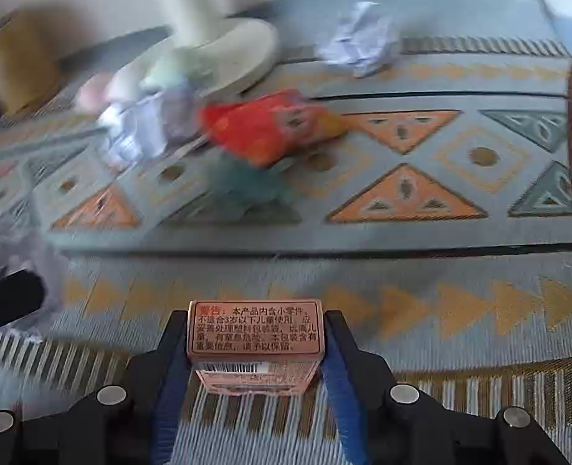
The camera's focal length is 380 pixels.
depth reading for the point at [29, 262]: 0.148 m
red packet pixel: [267, 128]
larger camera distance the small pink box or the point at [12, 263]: the point at [12, 263]
